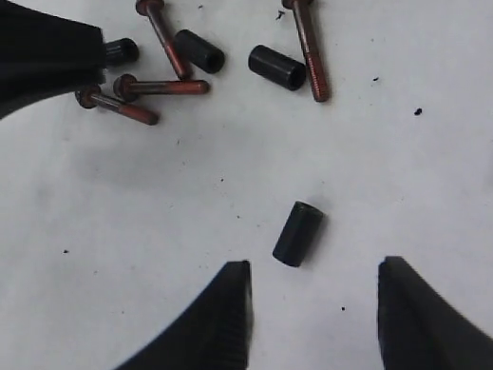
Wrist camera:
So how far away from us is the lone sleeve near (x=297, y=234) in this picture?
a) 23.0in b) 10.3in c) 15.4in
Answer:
b)
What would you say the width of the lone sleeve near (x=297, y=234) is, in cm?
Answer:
2.1cm
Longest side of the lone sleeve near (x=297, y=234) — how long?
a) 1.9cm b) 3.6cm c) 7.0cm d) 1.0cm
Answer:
b)
